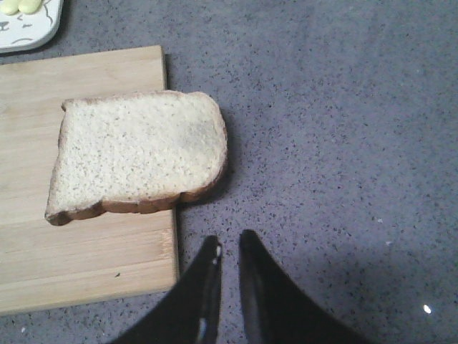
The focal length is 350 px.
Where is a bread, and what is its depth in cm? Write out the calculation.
Location: (137, 153)
Edges: (55, 163), (227, 147)
Apparent size = sqrt((227 - 55)^2 + (163 - 147)^2) = 173 px
Actual size ≈ 13.8 cm
Distance from the camera = focal length * actual size / apparent size = 350 * 13.8 / 173 = 27.9 cm
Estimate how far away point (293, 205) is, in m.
0.290
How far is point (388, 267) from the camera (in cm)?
26.3
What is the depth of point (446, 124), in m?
0.321
